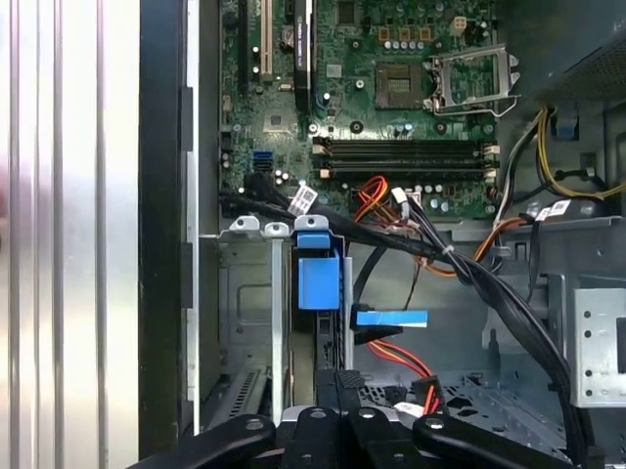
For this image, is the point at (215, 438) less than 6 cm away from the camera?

No.

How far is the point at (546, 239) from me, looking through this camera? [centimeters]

Roughly 27 cm.

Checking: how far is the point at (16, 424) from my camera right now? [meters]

Roughly 0.35 m.

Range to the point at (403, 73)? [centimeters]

Roughly 34 cm.

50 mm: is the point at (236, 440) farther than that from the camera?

Yes.

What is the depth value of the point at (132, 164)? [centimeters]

Roughly 36 cm.

